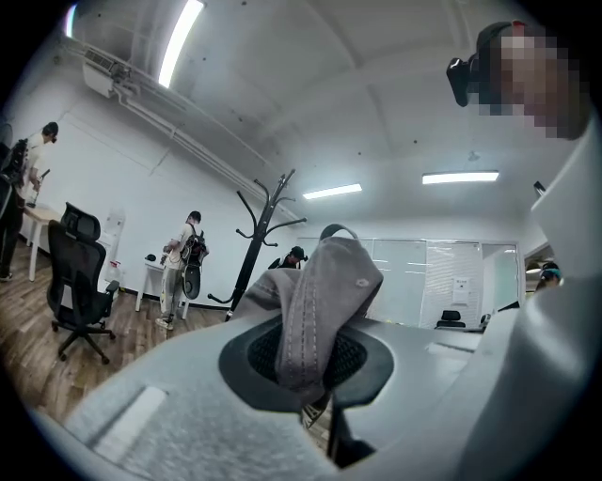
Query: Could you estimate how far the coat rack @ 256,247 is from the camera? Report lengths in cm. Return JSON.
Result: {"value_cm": 69.6}
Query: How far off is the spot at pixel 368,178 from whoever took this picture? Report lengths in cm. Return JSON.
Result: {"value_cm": 322.3}
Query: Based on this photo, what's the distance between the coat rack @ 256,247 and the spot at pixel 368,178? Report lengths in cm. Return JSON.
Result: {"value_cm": 352.6}
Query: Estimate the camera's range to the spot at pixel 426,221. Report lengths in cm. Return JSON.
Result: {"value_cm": 266.6}
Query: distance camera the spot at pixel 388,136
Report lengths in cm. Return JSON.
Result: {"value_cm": 208.5}
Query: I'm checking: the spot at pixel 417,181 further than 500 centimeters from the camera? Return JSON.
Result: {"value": false}
